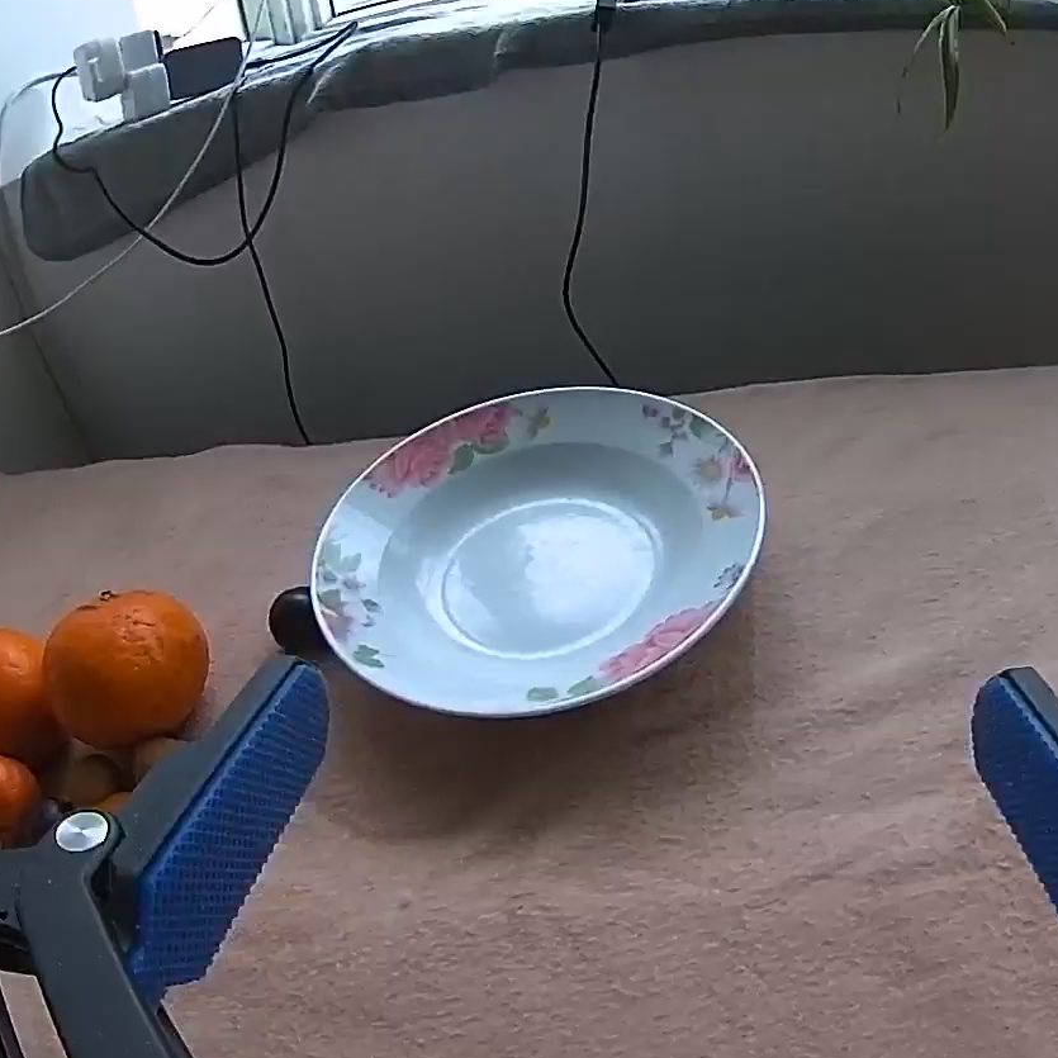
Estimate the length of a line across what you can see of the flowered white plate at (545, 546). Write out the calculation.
Physical size ~ 17.5 cm
Opposite edges: (319, 620), (761, 484)
Apparent size = sqrt((761 - 319)**2 + (620 - 484)**2) = 462 px
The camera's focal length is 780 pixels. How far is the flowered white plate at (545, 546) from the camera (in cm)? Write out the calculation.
Depth = focal length * physical size / apparent size = 780 * 17.5 / 462 = 29.5 cm
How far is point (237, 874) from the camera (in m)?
0.075
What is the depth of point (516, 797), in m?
0.233
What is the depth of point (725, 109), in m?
0.455
